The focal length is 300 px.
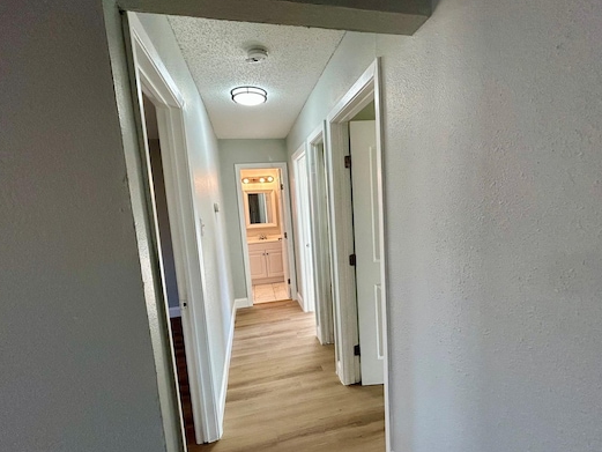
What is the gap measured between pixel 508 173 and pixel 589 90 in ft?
0.70

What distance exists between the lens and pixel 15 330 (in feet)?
2.55

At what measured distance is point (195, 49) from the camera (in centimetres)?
174

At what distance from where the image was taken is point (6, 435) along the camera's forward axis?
79 centimetres

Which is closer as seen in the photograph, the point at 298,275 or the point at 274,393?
the point at 274,393

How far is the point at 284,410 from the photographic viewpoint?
2.01m

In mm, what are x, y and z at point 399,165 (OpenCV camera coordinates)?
(400, -238, 1181)

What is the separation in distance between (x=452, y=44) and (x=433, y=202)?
0.46m

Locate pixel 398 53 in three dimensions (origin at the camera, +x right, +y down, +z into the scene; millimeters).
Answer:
(372, -646, 1134)

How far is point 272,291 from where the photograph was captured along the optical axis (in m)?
4.92

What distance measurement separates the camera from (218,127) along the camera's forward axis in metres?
3.49

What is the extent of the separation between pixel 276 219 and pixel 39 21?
16.0 ft

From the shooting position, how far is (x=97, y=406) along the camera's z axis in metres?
0.82

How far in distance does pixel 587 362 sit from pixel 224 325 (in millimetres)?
2619

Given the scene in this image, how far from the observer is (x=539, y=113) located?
1.98ft

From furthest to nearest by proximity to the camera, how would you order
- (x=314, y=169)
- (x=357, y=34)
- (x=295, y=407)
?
(x=314, y=169), (x=295, y=407), (x=357, y=34)

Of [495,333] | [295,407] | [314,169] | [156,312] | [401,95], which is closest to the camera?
[495,333]

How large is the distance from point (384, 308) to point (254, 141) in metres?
3.31

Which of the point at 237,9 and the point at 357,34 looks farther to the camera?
the point at 357,34

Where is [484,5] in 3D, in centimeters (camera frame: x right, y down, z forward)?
(46, -54, 73)

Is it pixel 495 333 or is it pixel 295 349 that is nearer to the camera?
pixel 495 333

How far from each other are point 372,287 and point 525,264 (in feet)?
5.04

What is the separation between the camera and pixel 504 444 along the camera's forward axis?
2.49ft
